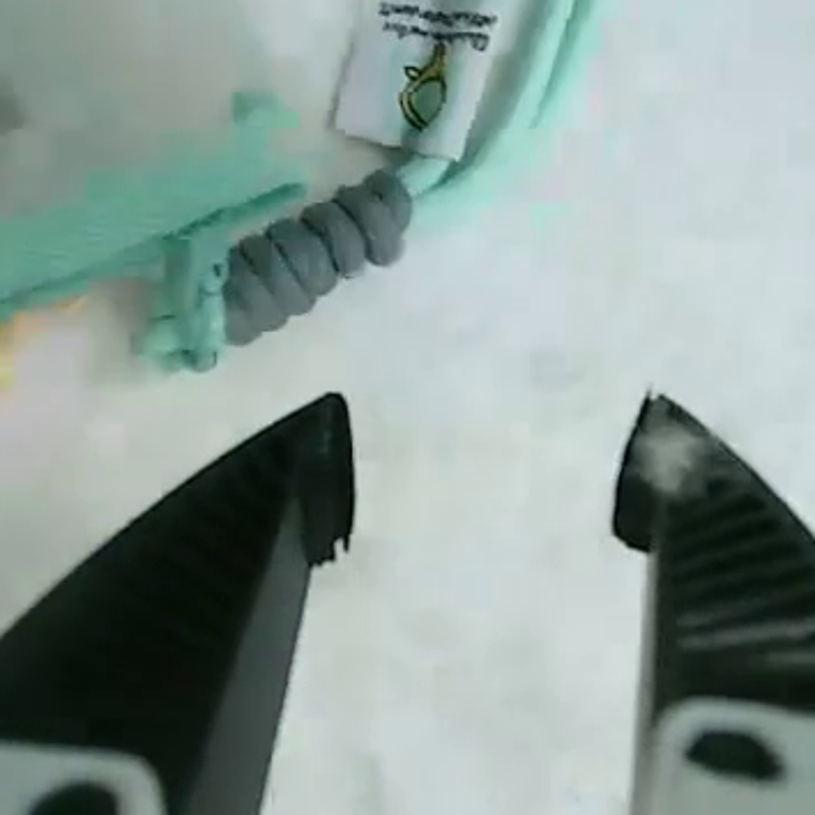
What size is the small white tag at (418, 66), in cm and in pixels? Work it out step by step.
Physical span: about 3.1 cm
Edges: (397, 145), (436, 1)
Span in the image = sqrt((436 - 397)^2 + (145 - 1)^2) = 149 px
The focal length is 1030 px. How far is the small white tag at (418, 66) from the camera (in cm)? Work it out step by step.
Depth = focal length * physical span / span in the image = 1030 * 3.1 / 149 = 21.4 cm
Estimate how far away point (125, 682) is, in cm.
8.9
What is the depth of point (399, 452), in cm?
21.4
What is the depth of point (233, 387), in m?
0.210
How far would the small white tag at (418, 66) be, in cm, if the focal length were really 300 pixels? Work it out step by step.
Depth = focal length * physical span / span in the image = 300 * 3.1 / 149 = 6.2 cm
